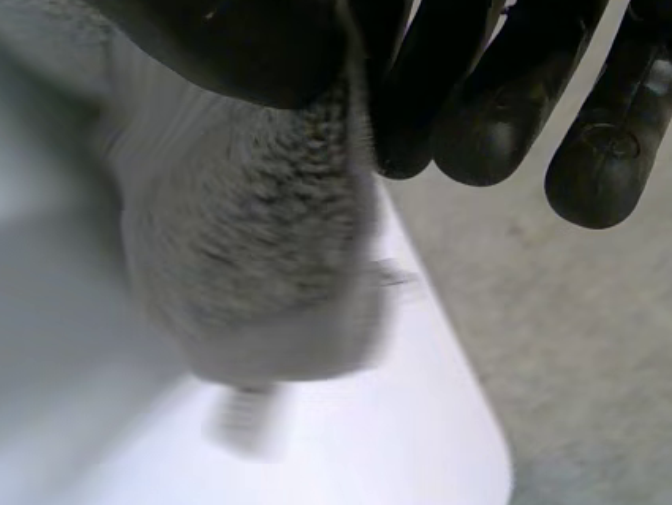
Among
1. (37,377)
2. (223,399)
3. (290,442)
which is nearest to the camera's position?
(37,377)

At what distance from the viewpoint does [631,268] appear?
0.566 m

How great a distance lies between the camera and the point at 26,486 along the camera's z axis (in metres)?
0.258

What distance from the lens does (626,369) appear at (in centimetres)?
59.4

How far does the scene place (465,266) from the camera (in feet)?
2.092

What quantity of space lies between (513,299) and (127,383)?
42.4 centimetres

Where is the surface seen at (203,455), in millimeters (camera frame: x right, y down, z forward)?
(-67, 104, 331)

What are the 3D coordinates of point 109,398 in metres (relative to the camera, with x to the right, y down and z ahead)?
(-0.103, 0.066, 0.298)

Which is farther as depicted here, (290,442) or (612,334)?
(612,334)

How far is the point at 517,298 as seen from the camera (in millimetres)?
622

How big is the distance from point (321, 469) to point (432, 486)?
5.70 inches

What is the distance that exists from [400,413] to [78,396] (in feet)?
0.934

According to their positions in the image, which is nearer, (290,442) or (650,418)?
(290,442)

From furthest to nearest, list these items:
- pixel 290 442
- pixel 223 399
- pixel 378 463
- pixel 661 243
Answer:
pixel 661 243 > pixel 378 463 > pixel 290 442 > pixel 223 399

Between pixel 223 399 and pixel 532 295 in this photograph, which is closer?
pixel 223 399

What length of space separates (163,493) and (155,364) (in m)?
0.060

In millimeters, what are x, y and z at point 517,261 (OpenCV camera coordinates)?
(182, 10, 612)

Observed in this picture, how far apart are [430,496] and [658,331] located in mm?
270

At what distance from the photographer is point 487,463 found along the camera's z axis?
0.613 meters

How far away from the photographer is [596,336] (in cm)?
59.8

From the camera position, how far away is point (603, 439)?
62.4 cm

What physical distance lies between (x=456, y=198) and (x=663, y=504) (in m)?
0.380

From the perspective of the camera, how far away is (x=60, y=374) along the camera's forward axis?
28.2cm
